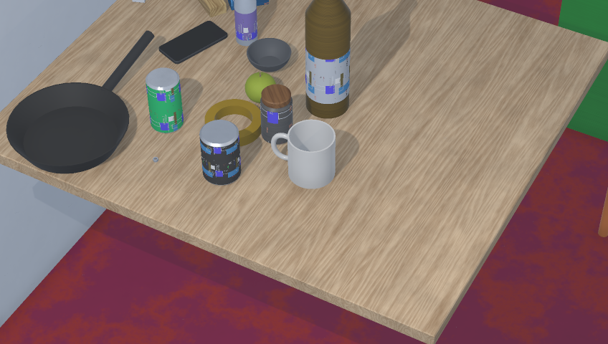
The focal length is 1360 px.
Tell me the distance from the viewpoint to the can at <164, 99>. Report lengths in feet. Return JSON.
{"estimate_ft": 8.6}
Estimate the real-world distance between the point at <268, 248> and the jar at <276, 112>. Report lengths in feet. Return JSON.
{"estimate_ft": 0.9}
How far does the camera sit from the pan at <73, 121> (feet)? Return JSON.
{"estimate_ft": 8.9}
Length of the straight line joining the point at <271, 120> and the pan at <73, 121> (feet)? Return JSON.
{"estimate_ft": 1.3}
Estimate how far from the lens the point at <257, 176> is. Report lengths in feet. Return JSON.
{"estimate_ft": 8.6}
